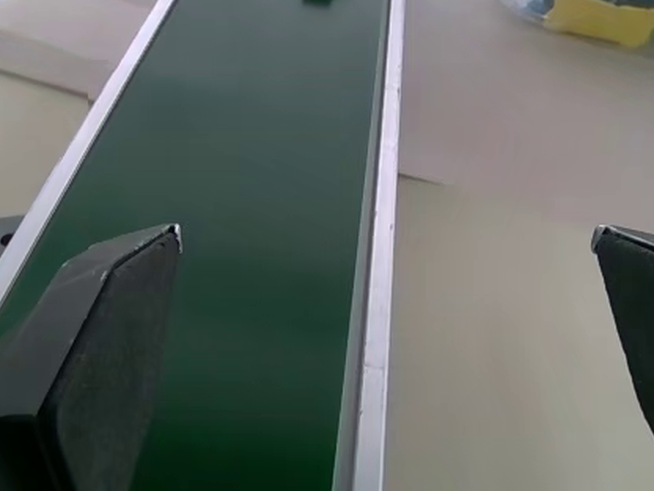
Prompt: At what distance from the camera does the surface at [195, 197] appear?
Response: ~16.1 centimetres

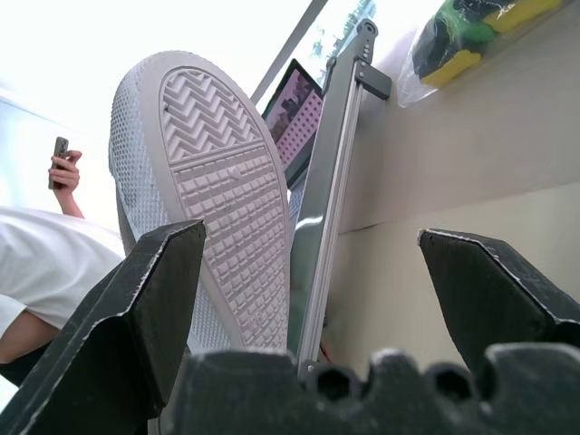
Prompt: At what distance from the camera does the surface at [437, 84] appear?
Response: ~43.7 centimetres

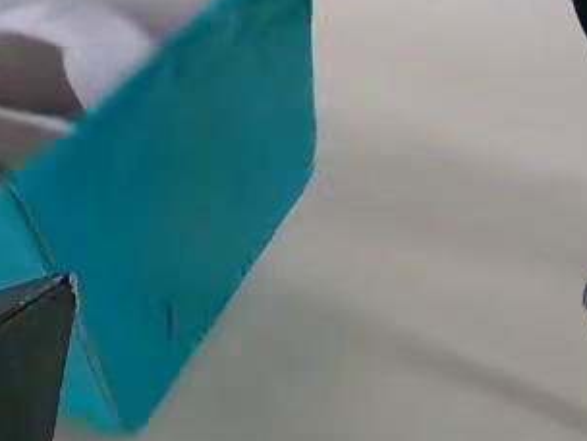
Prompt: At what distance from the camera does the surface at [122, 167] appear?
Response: ~20.9 centimetres

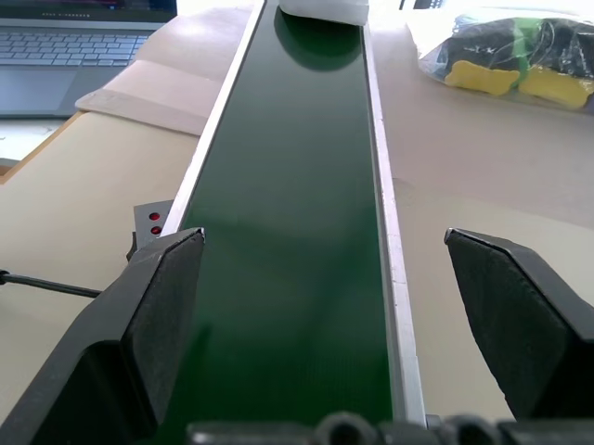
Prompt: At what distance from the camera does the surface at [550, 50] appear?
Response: ~35.8 centimetres

